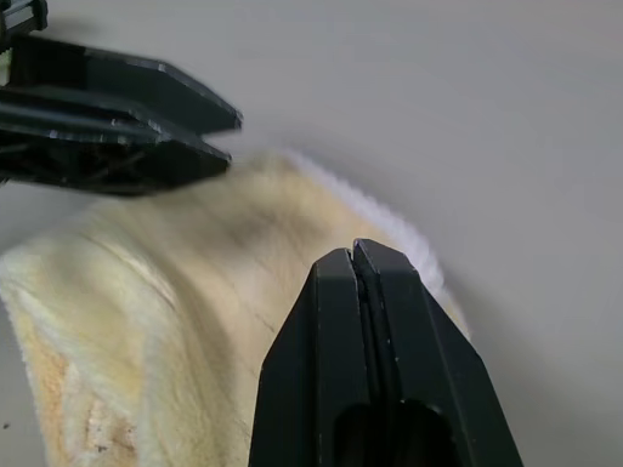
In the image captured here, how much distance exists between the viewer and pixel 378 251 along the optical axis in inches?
3.33

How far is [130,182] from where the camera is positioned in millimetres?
138

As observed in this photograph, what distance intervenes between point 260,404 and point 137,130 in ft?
0.301

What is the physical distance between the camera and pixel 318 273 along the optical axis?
0.077 m

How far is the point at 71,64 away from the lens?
0.165 metres

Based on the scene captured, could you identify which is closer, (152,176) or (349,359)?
(349,359)

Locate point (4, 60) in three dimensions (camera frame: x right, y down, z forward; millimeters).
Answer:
(-106, -60, 162)

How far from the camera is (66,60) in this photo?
0.164 meters

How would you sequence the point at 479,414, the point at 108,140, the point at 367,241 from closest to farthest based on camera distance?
1. the point at 479,414
2. the point at 367,241
3. the point at 108,140

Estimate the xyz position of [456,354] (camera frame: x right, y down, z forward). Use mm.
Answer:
(20, 17, 65)

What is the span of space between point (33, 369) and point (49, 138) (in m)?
0.075

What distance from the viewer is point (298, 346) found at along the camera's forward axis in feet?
0.218

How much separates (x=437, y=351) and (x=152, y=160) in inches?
3.87

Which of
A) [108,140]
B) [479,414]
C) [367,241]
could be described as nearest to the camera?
[479,414]

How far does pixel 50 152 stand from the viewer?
0.129m

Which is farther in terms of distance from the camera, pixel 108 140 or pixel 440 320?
pixel 108 140

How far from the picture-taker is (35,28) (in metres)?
0.170

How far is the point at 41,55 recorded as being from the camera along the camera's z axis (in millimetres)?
162

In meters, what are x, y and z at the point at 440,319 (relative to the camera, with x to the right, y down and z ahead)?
(0.019, 0.013, 0.070)

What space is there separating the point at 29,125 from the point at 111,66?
0.169 ft
